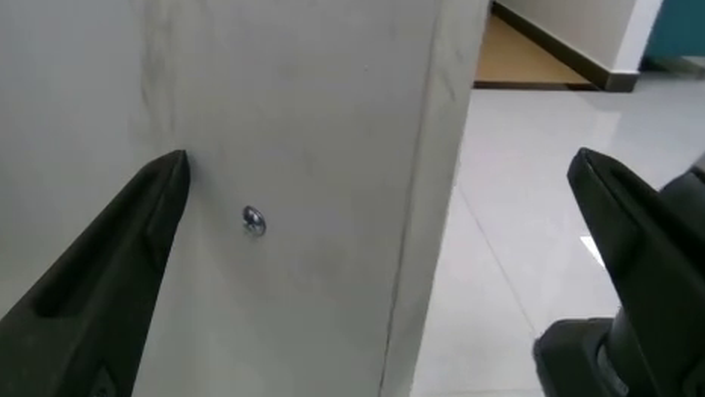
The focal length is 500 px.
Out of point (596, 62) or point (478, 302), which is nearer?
point (478, 302)

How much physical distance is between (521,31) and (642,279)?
2.581 metres

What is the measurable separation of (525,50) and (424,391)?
1814mm

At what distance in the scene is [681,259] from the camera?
0.301 feet

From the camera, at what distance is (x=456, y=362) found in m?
0.887

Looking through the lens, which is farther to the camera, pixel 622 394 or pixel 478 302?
pixel 478 302

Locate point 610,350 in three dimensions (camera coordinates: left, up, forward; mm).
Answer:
(-170, -100, 324)

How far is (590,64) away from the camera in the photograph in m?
1.933

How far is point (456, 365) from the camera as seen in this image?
0.881 metres

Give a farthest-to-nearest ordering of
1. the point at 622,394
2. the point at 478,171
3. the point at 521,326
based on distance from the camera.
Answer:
1. the point at 478,171
2. the point at 521,326
3. the point at 622,394

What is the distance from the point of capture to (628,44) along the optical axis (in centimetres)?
178.9

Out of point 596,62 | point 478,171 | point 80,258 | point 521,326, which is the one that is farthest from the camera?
point 596,62

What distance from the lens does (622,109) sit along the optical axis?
72.38 inches

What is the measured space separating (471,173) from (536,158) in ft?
0.828

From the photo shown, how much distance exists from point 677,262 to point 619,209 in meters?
0.018

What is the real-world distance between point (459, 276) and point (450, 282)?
30 mm

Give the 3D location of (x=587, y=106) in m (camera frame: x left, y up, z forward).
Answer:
(-0.871, 0.340, 1.829)

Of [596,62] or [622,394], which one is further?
[596,62]

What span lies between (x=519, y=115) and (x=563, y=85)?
1.172ft

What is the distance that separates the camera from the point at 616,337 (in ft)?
1.058

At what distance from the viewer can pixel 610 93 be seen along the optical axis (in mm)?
1939

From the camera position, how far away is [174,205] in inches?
4.53

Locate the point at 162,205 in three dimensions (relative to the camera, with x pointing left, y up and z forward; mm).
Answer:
(42, -1, 109)
